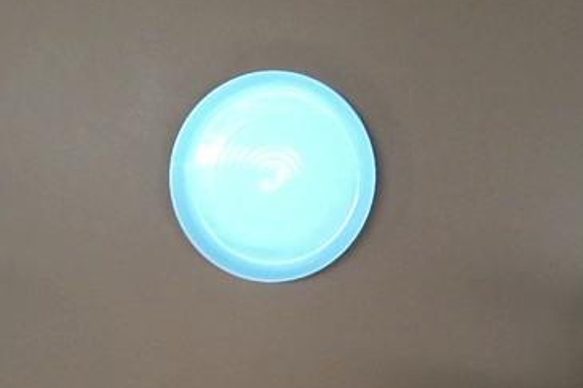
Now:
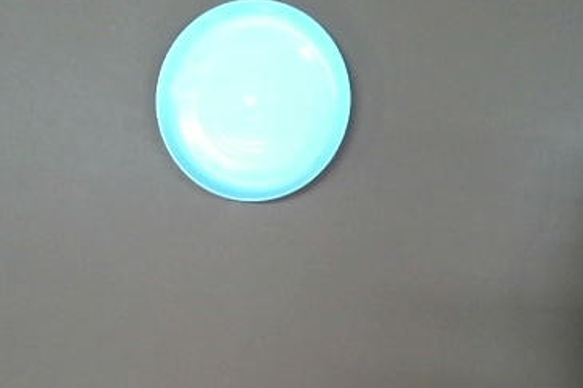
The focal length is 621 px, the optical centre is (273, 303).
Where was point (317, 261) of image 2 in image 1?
[327, 346]
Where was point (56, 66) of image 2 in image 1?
[71, 123]
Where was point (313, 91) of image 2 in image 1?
[337, 171]
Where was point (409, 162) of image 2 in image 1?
[433, 251]
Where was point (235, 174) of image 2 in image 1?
[248, 250]
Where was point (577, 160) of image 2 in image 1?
out of view
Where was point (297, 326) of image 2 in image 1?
out of view
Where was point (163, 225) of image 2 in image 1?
[170, 296]
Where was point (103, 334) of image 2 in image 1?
out of view
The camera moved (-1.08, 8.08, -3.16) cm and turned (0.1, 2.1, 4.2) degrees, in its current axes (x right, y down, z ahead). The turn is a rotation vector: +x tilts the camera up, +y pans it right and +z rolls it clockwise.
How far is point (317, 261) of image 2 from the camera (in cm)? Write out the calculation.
Match in image 1: (327, 346)
Lens distortion: small
Without the rotation = (327, 346) rotated by (-0.1, -2.1, -4.2) degrees = (307, 344)
Disparity in y = 344 - 261 = 83 px
Pixels from centre = 344 - 303 = 41 px
Depth = (focal length · move down - pixels from centre · move ahead) / disparity = (621 · 8.08 - 41 · (-3.16)) / 83 = (5017.68 - (-129.56)) / 83 = 5147.24 / 83 = 62.0 cm
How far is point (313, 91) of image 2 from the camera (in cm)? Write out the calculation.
Match in image 1: (337, 171)
Lens distortion: small
Without the rotation = (337, 171) rotated by (-0.1, -2.1, -4.2) degrees = (304, 169)
Disparity in y = 169 - 91 = 78 px
Pixels from centre = 169 - 303 = -134 px
Depth = (focal length · move down - pixels from centre · move ahead) / disparity = (621 · 8.08 - (-134) · (-3.16)) / 78 = (5017.68 - 423.44) / 78 = 4594.24 / 78 = 58.9 cm
